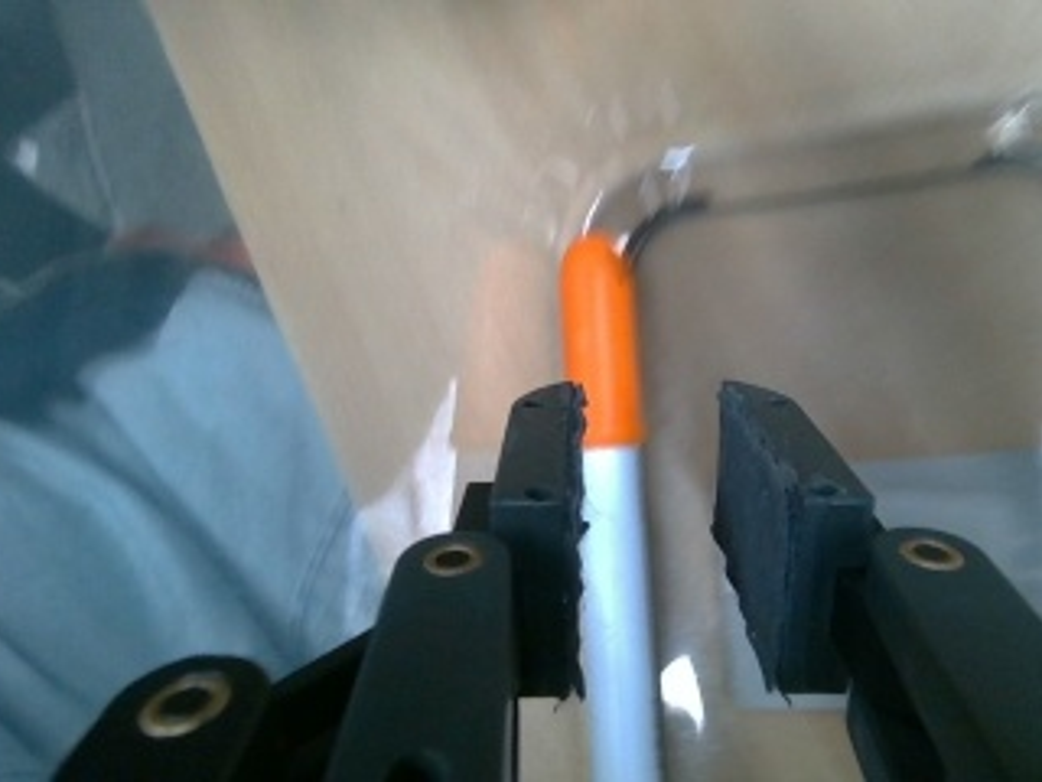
Could you tell me the width of the orange cap? Use cm.
=> 1.5 centimeters
Compute the real length of the orange cap. Use cm.
=> 4.5 centimeters
What's the distance to the orange cap from the camera position? Use cm.
=> 15.2 centimeters
